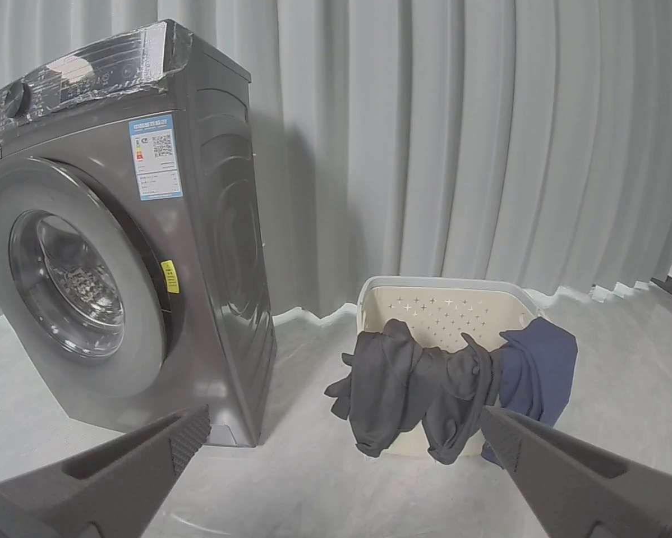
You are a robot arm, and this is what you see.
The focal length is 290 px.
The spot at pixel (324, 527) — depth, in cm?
I'd say 46.3cm.
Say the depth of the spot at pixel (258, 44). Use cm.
Depth: 71.4cm.
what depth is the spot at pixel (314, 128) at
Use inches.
The depth is 32.0in.
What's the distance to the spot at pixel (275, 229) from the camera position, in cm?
Looks like 97.9cm.
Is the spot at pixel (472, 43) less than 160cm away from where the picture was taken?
Yep
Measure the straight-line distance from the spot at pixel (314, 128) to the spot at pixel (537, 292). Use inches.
Approximately 46.5in.
